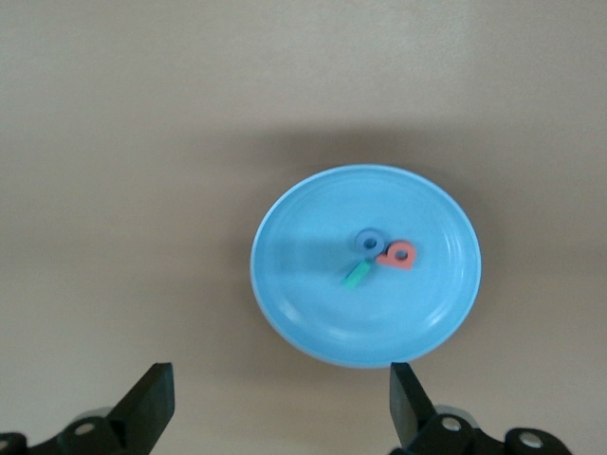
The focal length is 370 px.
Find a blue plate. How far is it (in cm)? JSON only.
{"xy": [399, 313], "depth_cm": 34.8}
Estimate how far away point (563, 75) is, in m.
0.268
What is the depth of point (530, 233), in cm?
31.4
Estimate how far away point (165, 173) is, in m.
0.331
